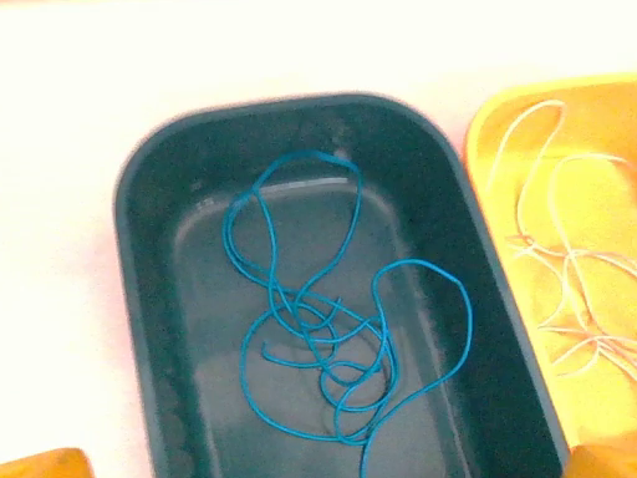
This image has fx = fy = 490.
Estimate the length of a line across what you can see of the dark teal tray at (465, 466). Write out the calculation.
Real size ≈ 16.4 cm
Opposite edges: (142, 384), (523, 329)
Apparent size = √((523 − 142)² + (384 − 329)²) = 385 px
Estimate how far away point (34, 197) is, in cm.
27.1
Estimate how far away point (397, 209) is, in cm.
29.1
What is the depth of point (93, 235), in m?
0.27
